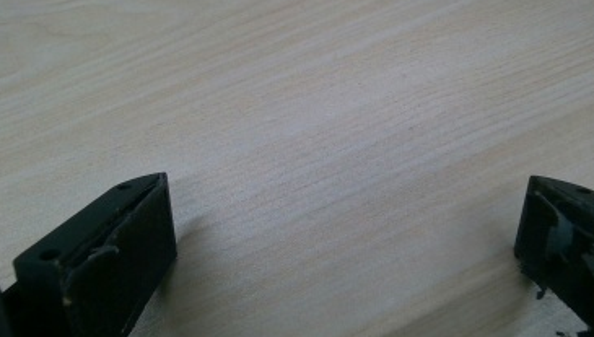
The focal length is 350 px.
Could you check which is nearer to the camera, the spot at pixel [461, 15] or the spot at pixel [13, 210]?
The spot at pixel [13, 210] is nearer.

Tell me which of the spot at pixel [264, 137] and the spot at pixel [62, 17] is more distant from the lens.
The spot at pixel [62, 17], I'd say.

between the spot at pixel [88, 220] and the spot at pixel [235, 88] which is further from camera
Probably the spot at pixel [235, 88].

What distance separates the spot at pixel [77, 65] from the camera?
Close to 134 mm.

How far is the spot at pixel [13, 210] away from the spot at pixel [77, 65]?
That's roughly 56 mm.

